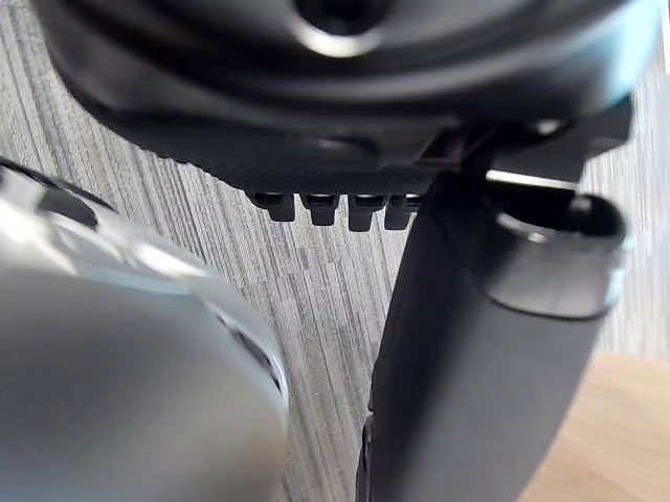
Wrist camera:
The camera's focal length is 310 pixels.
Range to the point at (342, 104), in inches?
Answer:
Approximately 1.6 in.
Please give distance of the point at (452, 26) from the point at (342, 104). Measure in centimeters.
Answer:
About 1.5 cm apart.
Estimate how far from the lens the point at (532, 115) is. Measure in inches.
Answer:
Its depth is about 1.6 in.
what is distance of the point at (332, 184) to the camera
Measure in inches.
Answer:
Estimated at 2.8 in.
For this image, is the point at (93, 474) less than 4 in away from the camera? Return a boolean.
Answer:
False
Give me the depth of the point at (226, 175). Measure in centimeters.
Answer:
Close to 6.8 cm.
